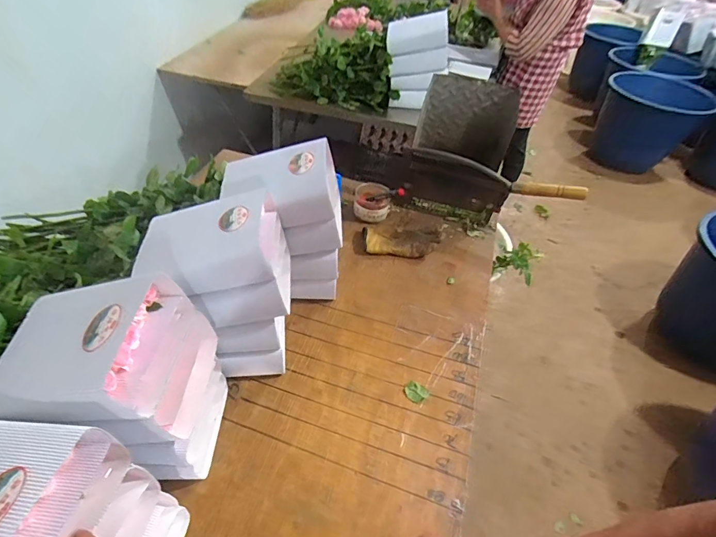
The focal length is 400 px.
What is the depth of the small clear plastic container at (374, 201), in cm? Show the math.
Edge pixels: (371, 182), (371, 224)
Physical span ~ 11.9 cm
Span in the image = 224 - 182 = 42 px
Depth = focal length * physical span / span in the image = 400 * 11.9 / 42 = 113.3 cm
